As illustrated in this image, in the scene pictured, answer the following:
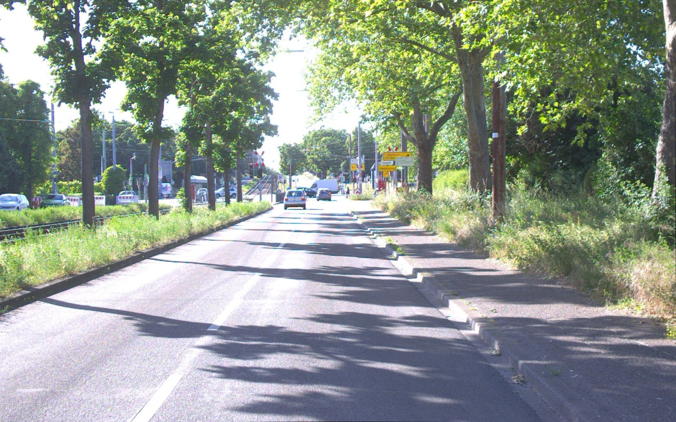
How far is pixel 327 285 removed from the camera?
18689mm

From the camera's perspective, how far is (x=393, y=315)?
14210mm

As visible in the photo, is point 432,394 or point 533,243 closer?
point 432,394

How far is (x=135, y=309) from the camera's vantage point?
1484 cm

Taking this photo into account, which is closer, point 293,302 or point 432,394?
point 432,394

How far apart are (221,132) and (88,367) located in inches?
1907

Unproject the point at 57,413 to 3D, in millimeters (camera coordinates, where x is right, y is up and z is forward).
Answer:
(-1857, -1368, 8041)

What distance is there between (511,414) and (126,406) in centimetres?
268

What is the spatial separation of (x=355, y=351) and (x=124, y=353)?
6.93ft

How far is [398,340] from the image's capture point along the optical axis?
11908 mm

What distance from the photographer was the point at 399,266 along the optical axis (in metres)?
23.4

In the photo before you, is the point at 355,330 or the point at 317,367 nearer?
the point at 317,367

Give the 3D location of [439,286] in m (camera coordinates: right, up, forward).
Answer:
(1.56, -1.18, 18.06)

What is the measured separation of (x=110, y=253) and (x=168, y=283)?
361 centimetres

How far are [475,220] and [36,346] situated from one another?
2055 centimetres

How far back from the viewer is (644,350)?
34.0ft

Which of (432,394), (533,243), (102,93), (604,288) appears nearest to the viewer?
(432,394)

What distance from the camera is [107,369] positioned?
1011 cm

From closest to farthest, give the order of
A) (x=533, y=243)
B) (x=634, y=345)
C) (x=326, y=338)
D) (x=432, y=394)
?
(x=432, y=394) → (x=634, y=345) → (x=326, y=338) → (x=533, y=243)

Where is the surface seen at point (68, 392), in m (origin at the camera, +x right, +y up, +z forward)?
(-1.98, -1.37, 8.93)

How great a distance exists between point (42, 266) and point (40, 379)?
9944 millimetres

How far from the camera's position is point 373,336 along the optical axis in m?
12.1

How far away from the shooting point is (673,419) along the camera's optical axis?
7.44m
